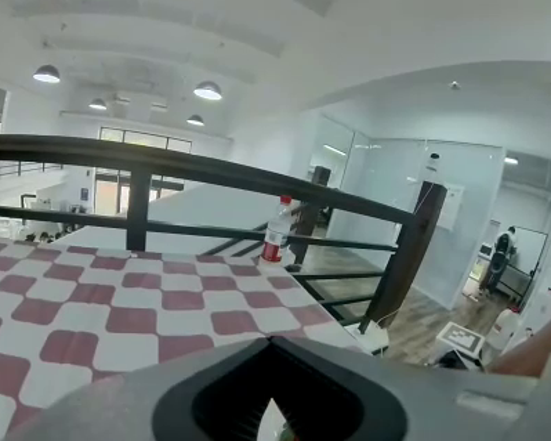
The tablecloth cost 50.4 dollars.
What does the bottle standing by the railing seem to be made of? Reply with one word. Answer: Plastic
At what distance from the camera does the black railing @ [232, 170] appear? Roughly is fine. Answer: 66 cm
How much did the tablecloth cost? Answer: 50.4 dollars
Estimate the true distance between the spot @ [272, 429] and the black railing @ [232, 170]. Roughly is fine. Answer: 64 cm
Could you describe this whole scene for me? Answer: A checkered surface sits beside a dark railing, with a bottle standing near its far edge. Beyond it is a bright indoor space with white walls, dome-shaped hanging lamps and large windows. On the right, a wood-look floor leads past pale panels to an open doorway.
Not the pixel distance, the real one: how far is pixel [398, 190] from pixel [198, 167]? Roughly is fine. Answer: 391 cm
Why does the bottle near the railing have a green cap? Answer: The bottle's cap is actually red, not green.
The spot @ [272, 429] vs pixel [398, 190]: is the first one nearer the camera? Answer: yep
